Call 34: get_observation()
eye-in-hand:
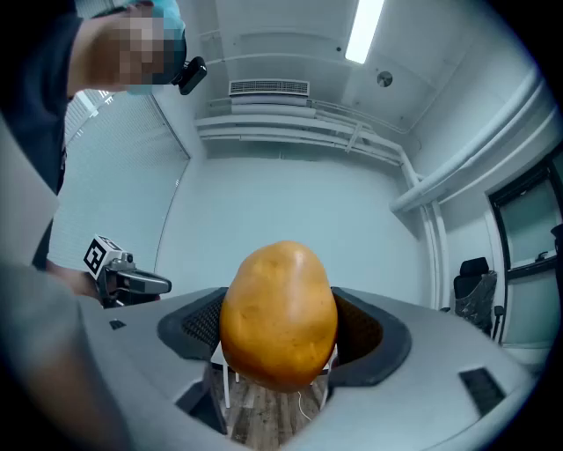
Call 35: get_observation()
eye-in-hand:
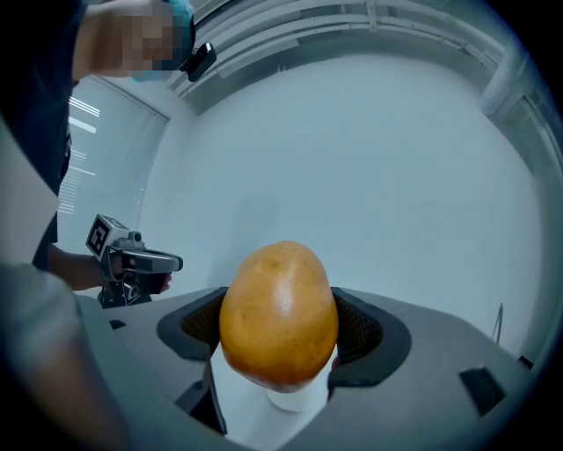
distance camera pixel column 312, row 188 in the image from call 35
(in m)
0.59 m or so.

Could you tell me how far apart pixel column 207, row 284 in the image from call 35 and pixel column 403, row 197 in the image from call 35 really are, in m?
They're about 1.12 m apart.

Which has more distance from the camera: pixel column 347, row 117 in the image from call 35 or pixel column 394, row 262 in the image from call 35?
That's pixel column 347, row 117 in the image from call 35.

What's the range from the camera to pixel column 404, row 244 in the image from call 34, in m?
About 1.46 m.

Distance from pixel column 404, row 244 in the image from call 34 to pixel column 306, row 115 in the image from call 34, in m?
Around 2.14 m, point to point.

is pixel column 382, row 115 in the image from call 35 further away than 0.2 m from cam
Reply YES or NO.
YES

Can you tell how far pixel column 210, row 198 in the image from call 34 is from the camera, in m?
Approximately 1.56 m.

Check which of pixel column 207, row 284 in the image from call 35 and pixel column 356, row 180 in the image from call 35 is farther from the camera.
Looks like pixel column 207, row 284 in the image from call 35.

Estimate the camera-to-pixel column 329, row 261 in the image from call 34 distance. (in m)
1.37 m or so.

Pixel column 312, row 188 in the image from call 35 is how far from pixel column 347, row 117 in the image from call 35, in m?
approx 0.48 m

